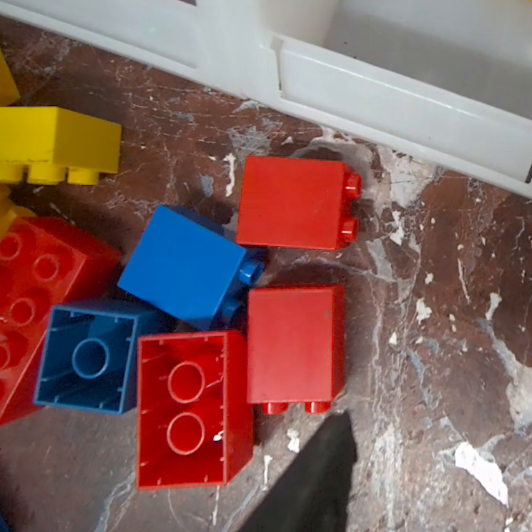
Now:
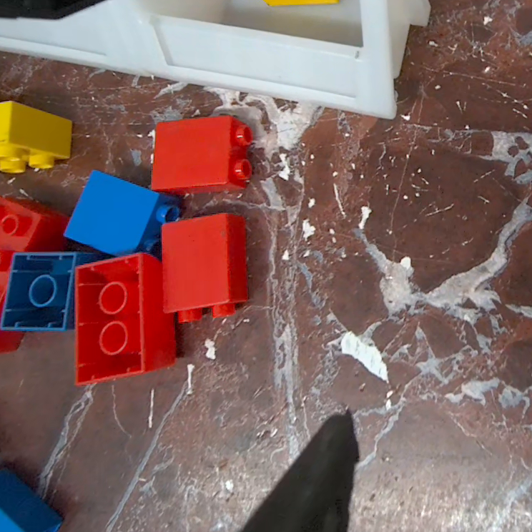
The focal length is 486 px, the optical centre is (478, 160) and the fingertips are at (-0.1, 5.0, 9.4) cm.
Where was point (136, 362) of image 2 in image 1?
[216, 469]
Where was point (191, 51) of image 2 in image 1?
[315, 85]
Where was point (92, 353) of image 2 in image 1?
[158, 450]
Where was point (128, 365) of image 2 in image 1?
[205, 471]
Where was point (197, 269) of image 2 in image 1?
[294, 356]
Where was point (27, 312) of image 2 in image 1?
[69, 383]
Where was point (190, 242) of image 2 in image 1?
[286, 320]
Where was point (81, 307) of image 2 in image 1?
[144, 390]
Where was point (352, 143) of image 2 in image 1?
[484, 211]
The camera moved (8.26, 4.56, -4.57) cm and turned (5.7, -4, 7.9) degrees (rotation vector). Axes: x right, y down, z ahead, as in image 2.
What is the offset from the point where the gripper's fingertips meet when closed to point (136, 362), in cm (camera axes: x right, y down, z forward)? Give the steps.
Same point in image 1: (216, 469)
Lens distortion: small
Without the rotation = (216, 469) rotated by (-5.7, 4, -7.9) degrees = (290, 563)
Parallax in y = 563 - 362 = 201 px
Pixels from centre = 563 - 160 = 403 px
Depth = (focal length * move down - pixels from centre * move ahead) / parallax = (486 * 4.56 - 403 * (-4.57)) / 201 = (2216.16 - (-1841.71)) / 201 = 4057.87 / 201 = 20.2 cm
Right of the camera ≈ -14.3 cm
Down from the camera ≈ 7.8 cm
From the fingertips = (right, down, depth) - fingertips = (-14.3, 7.8, 20.2) - (-0.1, 5.0, 9.4) = (-14.2, 2.8, 10.8) cm
Is that point where the fingertips would close? no
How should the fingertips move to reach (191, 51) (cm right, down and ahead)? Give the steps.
Same point in image 1: (315, 85)
Lens distortion: small
Without the rotation = (315, 85) rotated by (-5.7, 4, -7.9) degrees = (348, 155)
Parallax in x = 348 - 191 = 157 px
Pixels from centre = 348 - 478 = -130 px
Depth = (focal length * move right - pixels from centre * move ahead) / parallax = (486 * 8.26 - (-130) * (-4.57)) / 157 = (4014.36 - 594.1) / 157 = 3420.26 / 157 = 21.8 cm
Right of the camera ≈ -12.9 cm
Down from the camera ≈ -4.6 cm
From the fingertips = (right, down, depth) - fingertips = (-12.9, -4.6, 21.8) - (-0.1, 5.0, 9.4) = (-12.8, -9.6, 12.4) cm
Is that point where the fingertips would close? no
